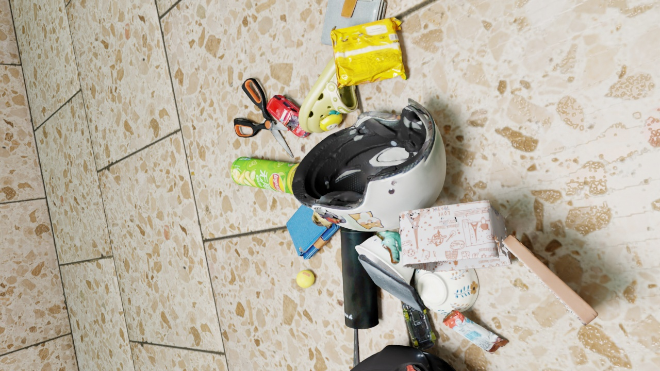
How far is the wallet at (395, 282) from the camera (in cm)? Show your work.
Edge pixels: (361, 264), (423, 304)
Real size across the view ~ 12.9 cm
Apparent size = sqrt((423 - 361)**2 + (304 - 264)**2) = 74 px
Focal length ~ 470 px
Distance = focal length * real size / apparent size = 470 * 12.9 / 74 = 81.9 cm
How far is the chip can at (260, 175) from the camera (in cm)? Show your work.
Edge pixels: (230, 167), (293, 178)
Real size across the view ~ 14.5 cm
Apparent size = sqrt((293 - 230)**2 + (178 - 167)**2) = 64 px
Distance = focal length * real size / apparent size = 470 * 14.5 / 64 = 106.5 cm
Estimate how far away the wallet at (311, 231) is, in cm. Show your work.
Edge pixels: (333, 224), (303, 258)
Real size across the view ~ 10.0 cm
Apparent size = sqrt((333 - 303)**2 + (258 - 224)**2) = 45 px
Distance = focal length * real size / apparent size = 470 * 10.0 / 45 = 104.4 cm
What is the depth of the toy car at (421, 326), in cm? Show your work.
Edge pixels: (411, 306), (422, 350)
Real size across the view ~ 8.3 cm
Apparent size = sqrt((422 - 411)**2 + (350 - 306)**2) = 45 px
Distance = focal length * real size / apparent size = 470 * 8.3 / 45 = 86.7 cm
